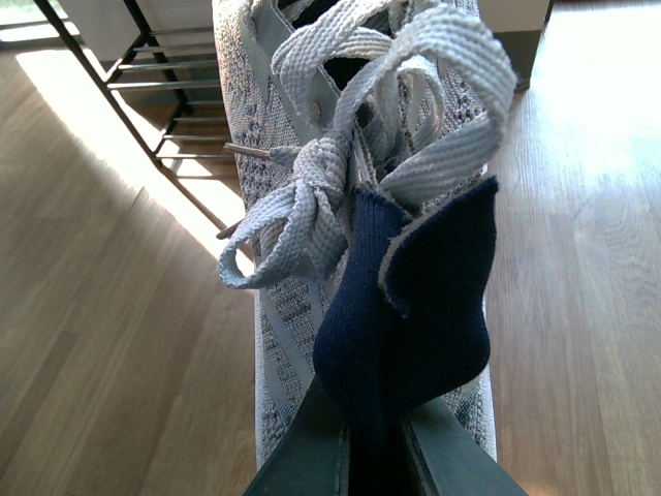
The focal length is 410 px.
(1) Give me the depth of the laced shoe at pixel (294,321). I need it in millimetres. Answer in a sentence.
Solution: The picture puts the laced shoe at pixel (294,321) at a depth of 110 mm.
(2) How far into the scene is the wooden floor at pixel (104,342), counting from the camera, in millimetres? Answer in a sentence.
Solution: Relative to the camera, the wooden floor at pixel (104,342) sits at a depth of 656 mm.
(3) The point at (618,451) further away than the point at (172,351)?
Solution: no
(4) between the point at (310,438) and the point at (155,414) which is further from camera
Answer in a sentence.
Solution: Measured from the camera, the farther of the point at (310,438) and the point at (155,414) is the point at (155,414).
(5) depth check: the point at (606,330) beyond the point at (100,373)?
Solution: no
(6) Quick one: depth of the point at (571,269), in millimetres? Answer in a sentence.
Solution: The point at (571,269) appears at a camera distance of 596 mm.
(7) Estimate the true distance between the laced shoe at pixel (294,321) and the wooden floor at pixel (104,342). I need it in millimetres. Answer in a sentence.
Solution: The real-world distance between the laced shoe at pixel (294,321) and the wooden floor at pixel (104,342) is approximately 662 mm.
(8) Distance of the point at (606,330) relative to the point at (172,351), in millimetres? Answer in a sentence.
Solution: Between the point at (172,351) and the point at (606,330), the distance is 610 mm.
